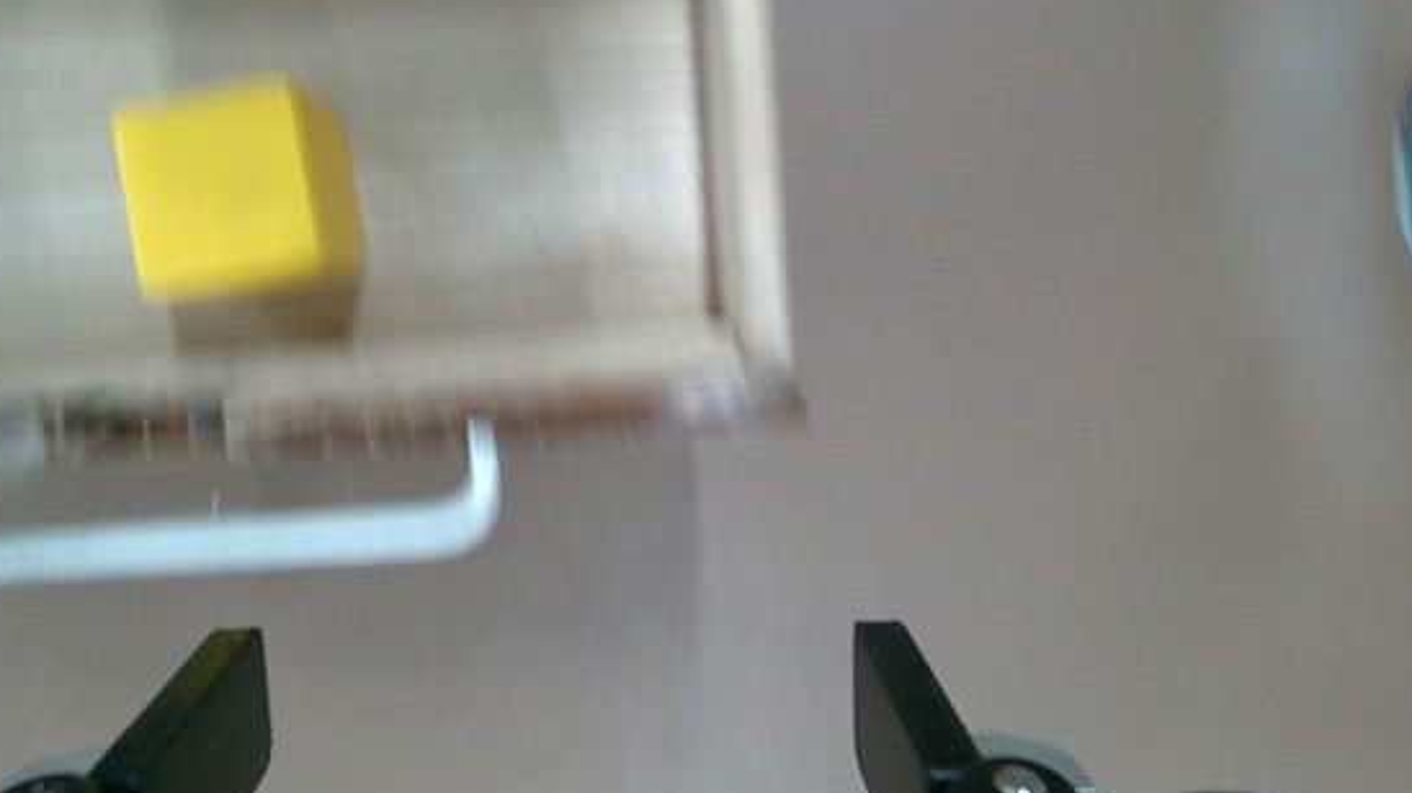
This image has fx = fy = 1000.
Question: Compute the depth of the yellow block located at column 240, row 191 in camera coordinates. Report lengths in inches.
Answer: It's 10 inches away.

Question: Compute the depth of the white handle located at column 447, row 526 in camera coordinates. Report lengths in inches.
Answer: It's 11 inches away.

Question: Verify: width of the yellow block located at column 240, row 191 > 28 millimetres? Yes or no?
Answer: Yes

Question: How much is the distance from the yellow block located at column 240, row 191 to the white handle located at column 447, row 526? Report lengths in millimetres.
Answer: It's about 105 millimetres.

